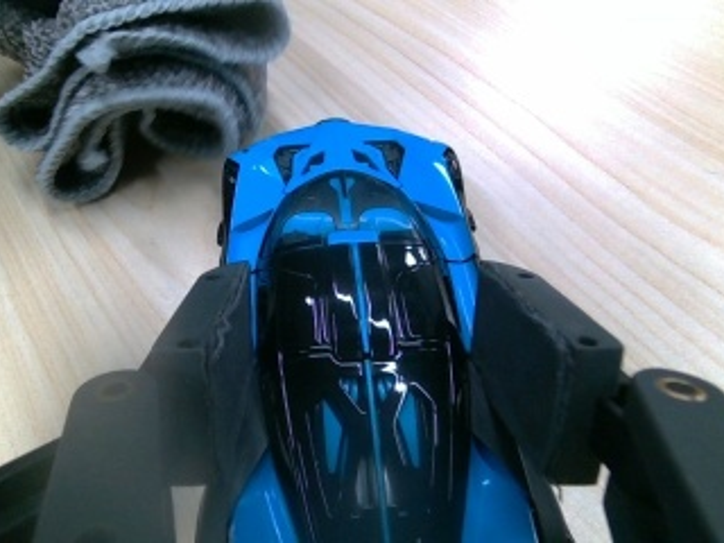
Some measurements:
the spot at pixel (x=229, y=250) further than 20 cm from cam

no

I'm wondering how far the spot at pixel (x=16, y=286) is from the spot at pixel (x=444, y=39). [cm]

18.7

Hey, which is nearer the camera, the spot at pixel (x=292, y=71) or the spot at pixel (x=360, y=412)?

spot at pixel (x=360, y=412)

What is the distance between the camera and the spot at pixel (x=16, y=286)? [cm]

14.0

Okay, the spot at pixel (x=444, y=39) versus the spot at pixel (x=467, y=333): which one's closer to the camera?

spot at pixel (x=467, y=333)

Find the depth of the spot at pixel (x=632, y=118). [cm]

18.6

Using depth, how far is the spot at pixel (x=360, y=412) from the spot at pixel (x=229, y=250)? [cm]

4.9

